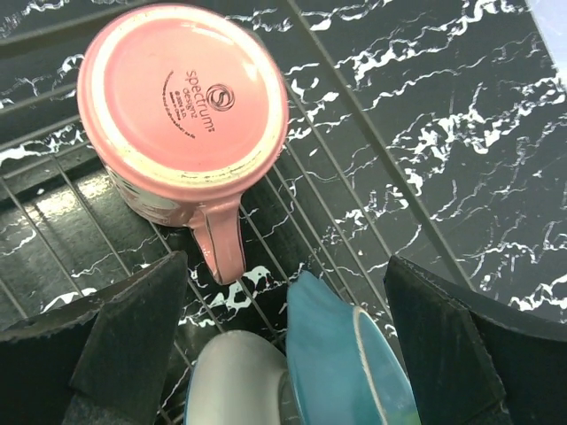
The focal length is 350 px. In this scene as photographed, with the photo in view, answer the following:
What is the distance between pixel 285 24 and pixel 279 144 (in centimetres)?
23.0

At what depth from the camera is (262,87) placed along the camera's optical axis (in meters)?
0.153

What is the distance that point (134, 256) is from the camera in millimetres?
253

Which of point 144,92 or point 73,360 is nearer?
point 73,360

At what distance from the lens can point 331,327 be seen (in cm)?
17.3

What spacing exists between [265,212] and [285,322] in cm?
9.3

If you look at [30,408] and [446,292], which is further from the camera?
[446,292]

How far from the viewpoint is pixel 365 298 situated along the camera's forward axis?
0.317 meters

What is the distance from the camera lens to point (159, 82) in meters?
0.138

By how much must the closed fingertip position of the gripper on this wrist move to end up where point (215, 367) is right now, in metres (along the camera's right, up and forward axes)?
(-0.030, -0.048, 0.003)

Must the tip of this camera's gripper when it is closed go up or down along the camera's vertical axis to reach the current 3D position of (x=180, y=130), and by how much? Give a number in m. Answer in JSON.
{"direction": "up", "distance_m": 0.054}

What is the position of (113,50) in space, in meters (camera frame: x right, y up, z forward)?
(-0.066, 0.063, 0.132)

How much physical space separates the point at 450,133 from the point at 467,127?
29mm

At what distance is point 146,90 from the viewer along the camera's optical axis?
13.6 cm

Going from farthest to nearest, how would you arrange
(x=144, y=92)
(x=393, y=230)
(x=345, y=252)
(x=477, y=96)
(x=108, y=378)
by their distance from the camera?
1. (x=477, y=96)
2. (x=393, y=230)
3. (x=345, y=252)
4. (x=144, y=92)
5. (x=108, y=378)

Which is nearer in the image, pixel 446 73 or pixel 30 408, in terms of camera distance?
pixel 30 408

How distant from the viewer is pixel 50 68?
251 mm

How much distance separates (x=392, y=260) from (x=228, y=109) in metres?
0.093

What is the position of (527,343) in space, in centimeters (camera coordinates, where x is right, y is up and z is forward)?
(4.3, -2.2, 6.1)

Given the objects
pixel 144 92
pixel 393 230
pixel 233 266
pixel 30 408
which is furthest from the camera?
pixel 393 230

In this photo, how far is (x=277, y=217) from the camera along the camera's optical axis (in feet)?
0.978

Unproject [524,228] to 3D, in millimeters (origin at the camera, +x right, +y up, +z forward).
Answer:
(282, -15, 408)

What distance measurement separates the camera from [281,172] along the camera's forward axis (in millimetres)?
305

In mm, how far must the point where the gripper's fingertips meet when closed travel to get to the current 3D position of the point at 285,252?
147

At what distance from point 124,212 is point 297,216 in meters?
0.138

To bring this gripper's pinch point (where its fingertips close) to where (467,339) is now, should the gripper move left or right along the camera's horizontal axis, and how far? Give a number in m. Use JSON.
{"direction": "right", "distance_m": 0.044}

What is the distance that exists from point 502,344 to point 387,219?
0.278 meters
